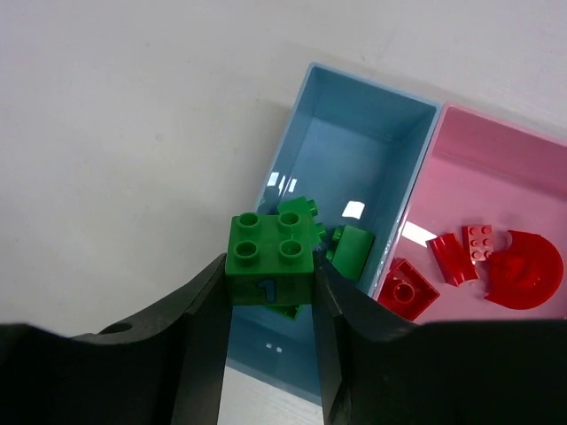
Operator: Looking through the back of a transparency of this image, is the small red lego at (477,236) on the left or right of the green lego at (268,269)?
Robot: left
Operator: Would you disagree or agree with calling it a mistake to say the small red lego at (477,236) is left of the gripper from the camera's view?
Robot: agree
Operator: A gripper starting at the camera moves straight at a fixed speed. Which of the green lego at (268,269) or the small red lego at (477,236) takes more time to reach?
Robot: the small red lego
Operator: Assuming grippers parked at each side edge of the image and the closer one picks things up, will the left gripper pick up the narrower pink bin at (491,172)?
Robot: no
